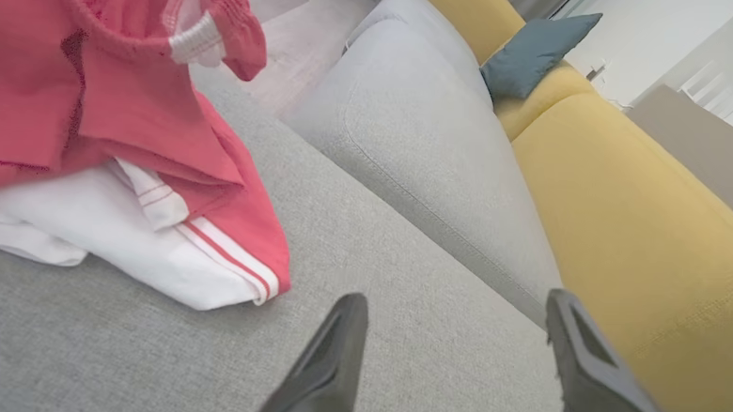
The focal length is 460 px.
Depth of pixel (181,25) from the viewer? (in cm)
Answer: 21.6 centimetres
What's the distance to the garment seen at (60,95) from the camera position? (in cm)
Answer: 21.3 centimetres
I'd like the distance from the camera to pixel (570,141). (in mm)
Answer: 1337 millimetres
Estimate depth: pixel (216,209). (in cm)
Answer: 27.0 centimetres
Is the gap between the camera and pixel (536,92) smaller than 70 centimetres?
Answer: no
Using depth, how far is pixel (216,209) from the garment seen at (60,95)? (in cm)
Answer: 8.5 centimetres
